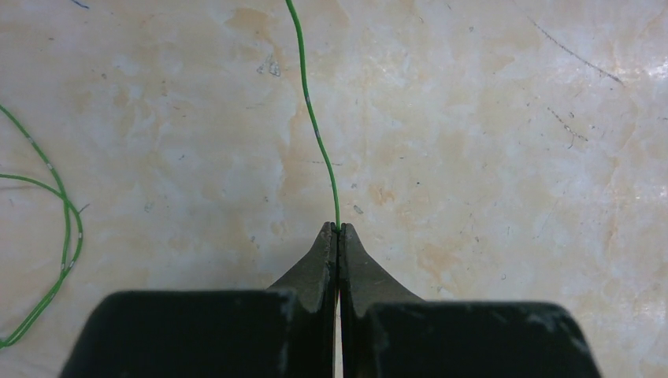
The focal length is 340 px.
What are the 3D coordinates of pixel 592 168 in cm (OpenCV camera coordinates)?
(15.2, -1.2, 20.1)

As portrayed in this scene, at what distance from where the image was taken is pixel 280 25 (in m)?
0.18

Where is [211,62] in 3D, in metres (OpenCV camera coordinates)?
(-0.066, -0.065, 0.173)

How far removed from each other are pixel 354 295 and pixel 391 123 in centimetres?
12.9

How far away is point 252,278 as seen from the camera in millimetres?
182

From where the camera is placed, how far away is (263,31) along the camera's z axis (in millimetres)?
176

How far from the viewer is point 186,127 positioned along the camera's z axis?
17.4cm

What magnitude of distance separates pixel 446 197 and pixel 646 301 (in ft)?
0.49

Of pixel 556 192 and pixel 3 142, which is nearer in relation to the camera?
pixel 3 142

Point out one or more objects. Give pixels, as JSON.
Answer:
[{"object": "thin green cables", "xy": [67, 228]}]

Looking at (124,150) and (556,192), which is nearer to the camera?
(124,150)

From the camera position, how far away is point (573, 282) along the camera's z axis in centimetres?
20.4

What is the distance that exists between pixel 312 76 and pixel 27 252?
168 mm

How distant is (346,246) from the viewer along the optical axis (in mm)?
114

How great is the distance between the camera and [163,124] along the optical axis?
0.17 meters

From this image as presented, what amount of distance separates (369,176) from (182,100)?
105 mm

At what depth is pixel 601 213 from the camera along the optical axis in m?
0.20
